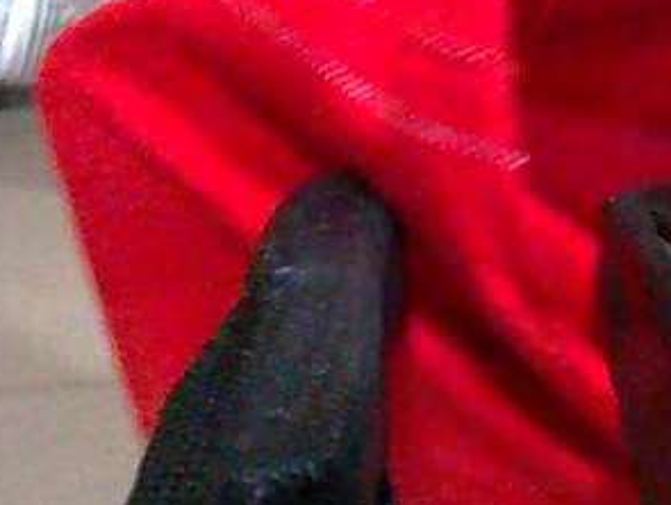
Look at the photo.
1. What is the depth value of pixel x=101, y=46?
106 mm
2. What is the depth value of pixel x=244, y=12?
96 mm
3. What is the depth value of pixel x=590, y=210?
102 mm
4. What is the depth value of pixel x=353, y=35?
94 mm
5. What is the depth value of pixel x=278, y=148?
101 mm
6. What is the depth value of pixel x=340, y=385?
66 mm
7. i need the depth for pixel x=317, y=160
96 mm
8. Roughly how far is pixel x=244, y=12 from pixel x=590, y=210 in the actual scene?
44 mm
